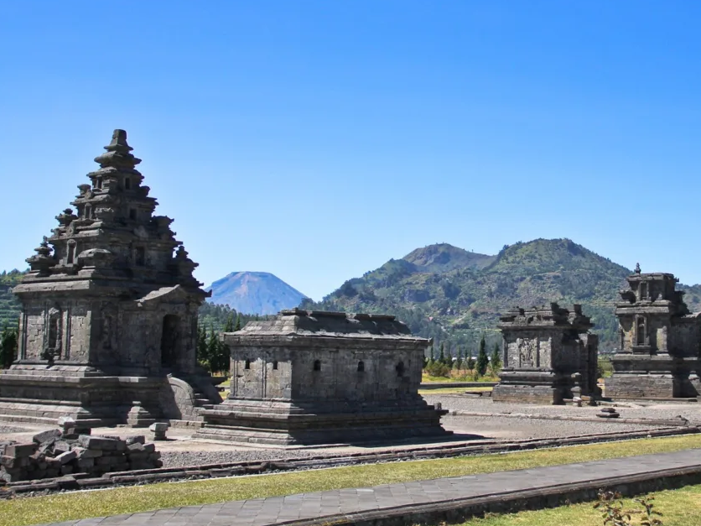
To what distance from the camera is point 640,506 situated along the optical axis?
14.7 metres

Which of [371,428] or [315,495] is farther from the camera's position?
[371,428]

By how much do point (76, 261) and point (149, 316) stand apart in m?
3.44

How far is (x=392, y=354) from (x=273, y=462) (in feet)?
28.1

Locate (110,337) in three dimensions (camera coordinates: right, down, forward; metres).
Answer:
(-8.51, 2.65, 33.37)

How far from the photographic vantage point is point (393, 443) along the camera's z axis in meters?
25.0

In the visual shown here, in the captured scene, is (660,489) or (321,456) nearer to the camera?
(660,489)

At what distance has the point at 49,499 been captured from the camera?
48.4ft

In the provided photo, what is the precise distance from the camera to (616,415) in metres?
35.9

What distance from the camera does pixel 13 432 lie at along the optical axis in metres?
28.9

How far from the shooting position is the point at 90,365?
106 ft

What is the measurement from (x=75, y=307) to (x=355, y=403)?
12.6 meters

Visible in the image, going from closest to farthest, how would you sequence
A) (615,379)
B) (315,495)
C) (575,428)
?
(315,495)
(575,428)
(615,379)

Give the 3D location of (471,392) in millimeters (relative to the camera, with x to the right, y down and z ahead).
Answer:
(7271, 7750, 55816)

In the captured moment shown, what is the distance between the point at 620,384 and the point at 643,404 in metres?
4.89

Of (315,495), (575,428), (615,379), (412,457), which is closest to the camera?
(315,495)

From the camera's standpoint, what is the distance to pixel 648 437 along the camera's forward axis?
26.9 m

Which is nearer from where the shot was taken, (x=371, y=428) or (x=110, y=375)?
(x=371, y=428)

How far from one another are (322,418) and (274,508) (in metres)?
11.6

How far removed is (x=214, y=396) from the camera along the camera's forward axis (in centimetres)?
3239

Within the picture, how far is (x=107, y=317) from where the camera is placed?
33.3m

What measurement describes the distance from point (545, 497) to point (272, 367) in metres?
12.1

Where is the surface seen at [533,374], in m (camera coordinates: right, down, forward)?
(9.23, 5.62, 46.76)
